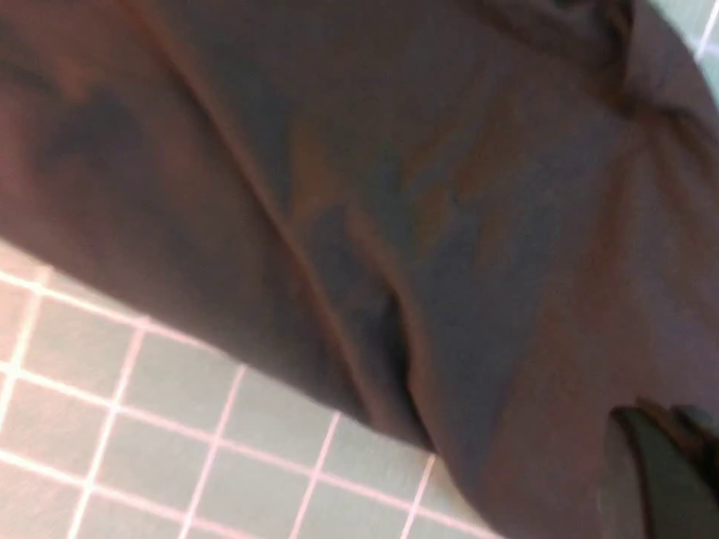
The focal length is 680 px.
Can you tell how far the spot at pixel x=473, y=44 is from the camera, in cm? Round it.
28 cm
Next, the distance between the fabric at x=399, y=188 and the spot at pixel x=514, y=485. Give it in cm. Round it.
14 cm
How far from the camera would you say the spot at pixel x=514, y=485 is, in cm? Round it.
29 cm
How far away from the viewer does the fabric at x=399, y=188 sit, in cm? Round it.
28 cm
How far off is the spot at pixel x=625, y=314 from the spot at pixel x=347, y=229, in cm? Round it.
12 cm
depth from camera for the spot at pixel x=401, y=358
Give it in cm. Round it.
28 cm
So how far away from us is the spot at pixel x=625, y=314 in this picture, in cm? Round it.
28 cm
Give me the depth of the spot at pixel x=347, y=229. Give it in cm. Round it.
28 cm
